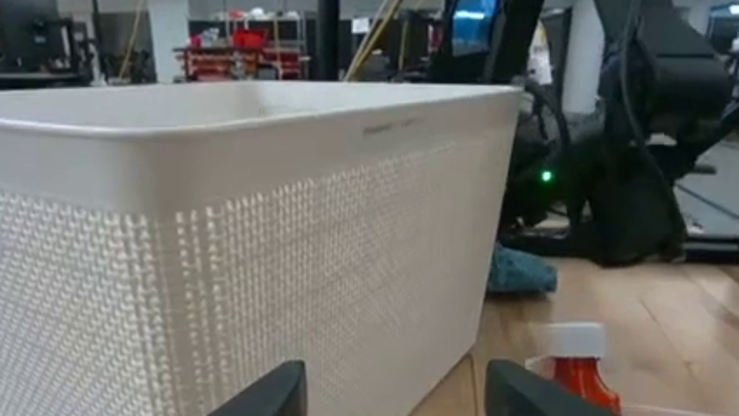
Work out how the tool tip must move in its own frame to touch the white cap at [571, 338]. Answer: 4.2 in right, 2.9 in down and 6.7 in forward
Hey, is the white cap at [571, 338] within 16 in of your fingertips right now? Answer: Yes
